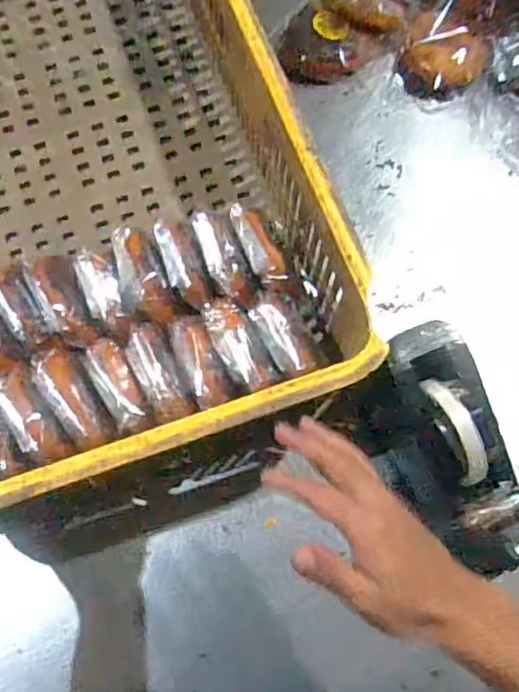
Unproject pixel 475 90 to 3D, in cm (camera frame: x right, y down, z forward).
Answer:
(22.9, -27.1, 66.9)

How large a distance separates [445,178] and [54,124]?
1.396ft

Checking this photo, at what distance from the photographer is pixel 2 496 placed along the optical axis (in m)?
0.406

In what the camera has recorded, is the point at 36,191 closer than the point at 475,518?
No

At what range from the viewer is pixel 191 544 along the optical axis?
54.0 cm

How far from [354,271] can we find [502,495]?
215mm

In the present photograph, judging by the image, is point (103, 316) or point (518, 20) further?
point (518, 20)

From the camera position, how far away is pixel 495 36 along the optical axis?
657 mm

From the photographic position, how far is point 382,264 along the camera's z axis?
2.021 feet

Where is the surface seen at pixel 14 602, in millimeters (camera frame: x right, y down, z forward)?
(-215, 225, 513)

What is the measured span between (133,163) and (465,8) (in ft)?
1.254

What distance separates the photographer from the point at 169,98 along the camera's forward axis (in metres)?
0.675

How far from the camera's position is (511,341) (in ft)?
1.973

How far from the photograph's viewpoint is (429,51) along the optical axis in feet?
2.177

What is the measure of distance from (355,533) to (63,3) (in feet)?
2.256

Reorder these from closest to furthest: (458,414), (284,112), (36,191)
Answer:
(458,414) → (284,112) → (36,191)

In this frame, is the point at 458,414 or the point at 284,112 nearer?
the point at 458,414

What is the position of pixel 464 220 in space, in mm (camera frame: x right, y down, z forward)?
(210, -129, 642)

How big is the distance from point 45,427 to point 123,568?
15.3 centimetres

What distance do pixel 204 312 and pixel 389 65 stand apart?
0.384m

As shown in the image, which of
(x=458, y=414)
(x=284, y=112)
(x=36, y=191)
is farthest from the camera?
(x=36, y=191)

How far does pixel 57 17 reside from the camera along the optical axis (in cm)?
70.8

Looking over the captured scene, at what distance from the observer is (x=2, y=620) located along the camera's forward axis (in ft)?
1.660
